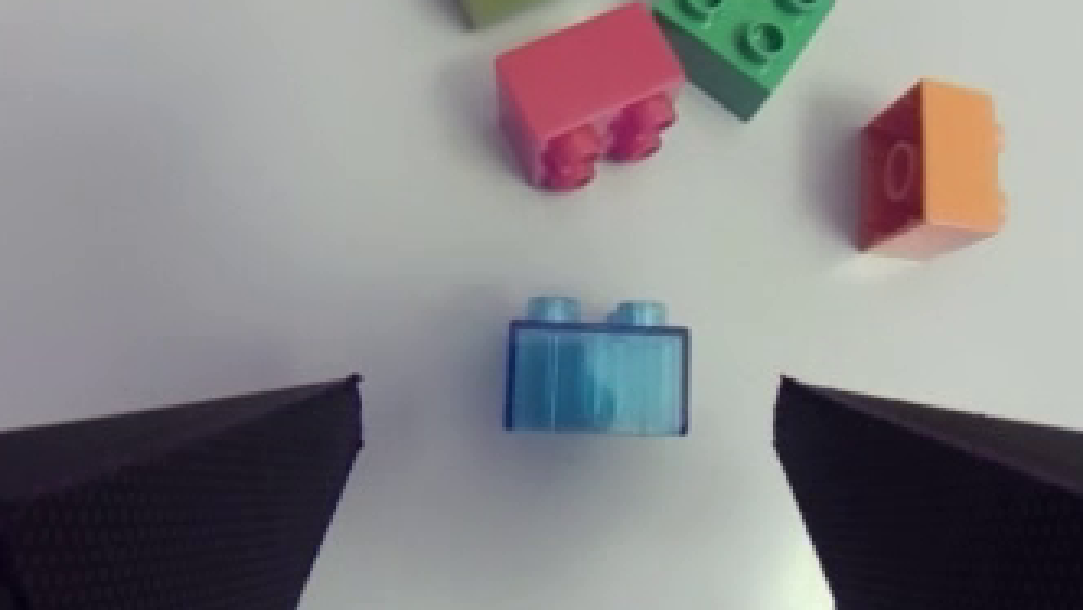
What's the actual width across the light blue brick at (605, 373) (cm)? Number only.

2

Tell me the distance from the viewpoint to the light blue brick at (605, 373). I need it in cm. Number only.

12

